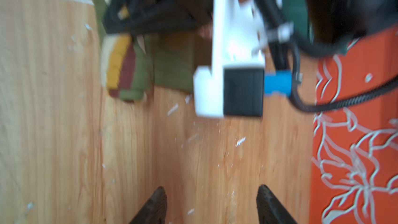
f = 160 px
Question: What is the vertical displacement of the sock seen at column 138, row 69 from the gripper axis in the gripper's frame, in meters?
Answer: 0.048 m up

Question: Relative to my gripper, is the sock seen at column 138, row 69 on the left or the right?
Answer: Left

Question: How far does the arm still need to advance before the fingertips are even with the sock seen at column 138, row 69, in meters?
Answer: 0.081 m

